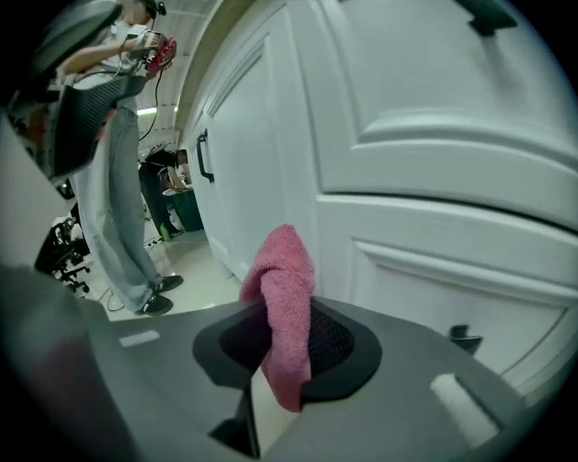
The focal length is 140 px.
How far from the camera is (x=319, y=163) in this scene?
10.0 cm

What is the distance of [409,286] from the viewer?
3.19 inches

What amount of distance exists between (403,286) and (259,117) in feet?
0.698

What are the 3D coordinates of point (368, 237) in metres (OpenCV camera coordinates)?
(0.058, 0.005, 0.093)

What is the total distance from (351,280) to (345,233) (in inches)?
1.82

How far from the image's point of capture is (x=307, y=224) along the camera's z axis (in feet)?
0.430

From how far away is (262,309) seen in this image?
0.263 feet

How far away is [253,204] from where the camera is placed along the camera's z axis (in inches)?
7.72

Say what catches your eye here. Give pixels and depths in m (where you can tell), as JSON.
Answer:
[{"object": "cloth", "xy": [283, 299], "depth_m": 0.084}, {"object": "white panel", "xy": [434, 179]}]

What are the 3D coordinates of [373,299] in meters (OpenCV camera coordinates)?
(0.077, 0.063, 0.107)

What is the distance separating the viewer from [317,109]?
8.1 cm

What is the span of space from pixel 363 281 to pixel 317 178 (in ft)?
0.313

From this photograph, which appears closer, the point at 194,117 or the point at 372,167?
the point at 372,167

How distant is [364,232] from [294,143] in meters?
0.094

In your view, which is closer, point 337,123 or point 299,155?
point 337,123

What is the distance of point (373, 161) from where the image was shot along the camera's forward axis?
0.073 m

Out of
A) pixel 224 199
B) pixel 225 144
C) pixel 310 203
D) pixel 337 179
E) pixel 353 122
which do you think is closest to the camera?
pixel 353 122

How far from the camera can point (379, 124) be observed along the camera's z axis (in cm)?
6.1
